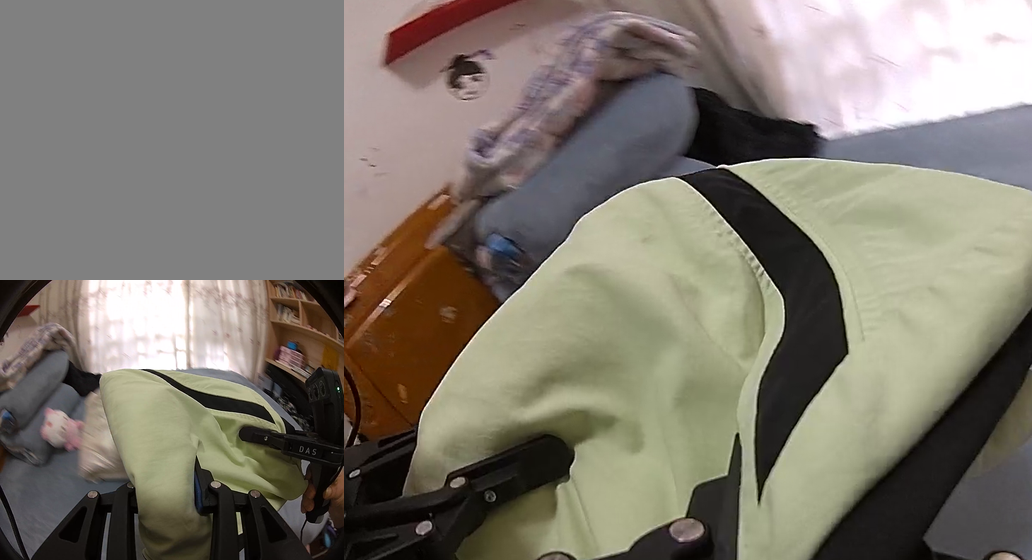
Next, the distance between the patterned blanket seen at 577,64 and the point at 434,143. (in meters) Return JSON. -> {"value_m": 0.689}
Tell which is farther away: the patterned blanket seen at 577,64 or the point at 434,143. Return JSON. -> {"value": "point at 434,143"}
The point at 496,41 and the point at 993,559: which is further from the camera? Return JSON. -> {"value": "point at 496,41"}
